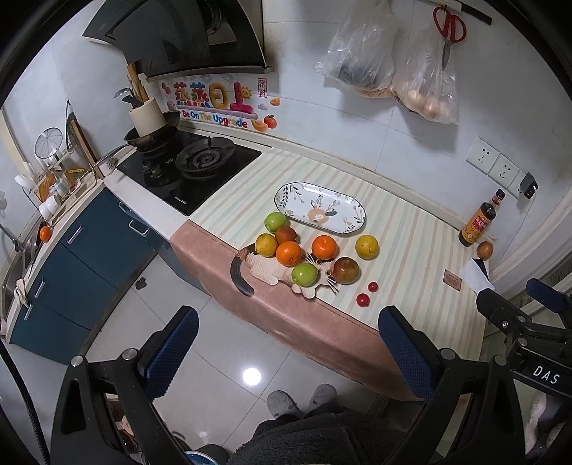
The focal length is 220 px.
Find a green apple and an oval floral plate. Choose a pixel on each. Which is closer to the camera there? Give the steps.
Green apple: pixel (304, 273), depth ≈ 49.8 cm
Oval floral plate: pixel (314, 205), depth ≈ 66.1 cm
Depths: 49.8 < 66.1
Answer: green apple
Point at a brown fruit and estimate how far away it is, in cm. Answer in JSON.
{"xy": [285, 233], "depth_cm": 55.1}
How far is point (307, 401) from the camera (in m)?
0.96
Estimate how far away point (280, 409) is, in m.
0.88
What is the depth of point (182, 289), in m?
1.31
